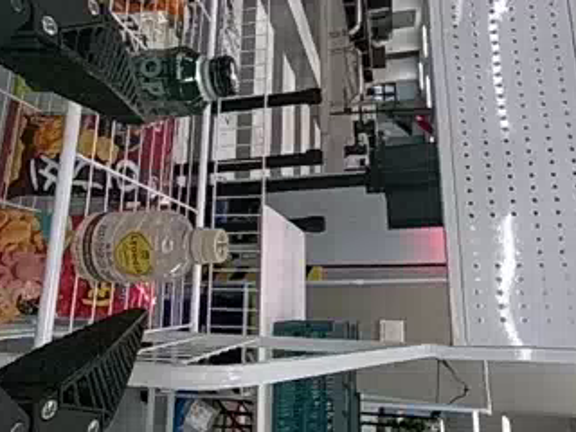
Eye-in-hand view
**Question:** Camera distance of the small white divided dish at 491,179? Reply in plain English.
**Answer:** This photo doesn't show any small white divided dish.

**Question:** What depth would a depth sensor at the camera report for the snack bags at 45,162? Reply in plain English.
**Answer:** The snack bags at 45,162 sits 55.4 cm from the camera.

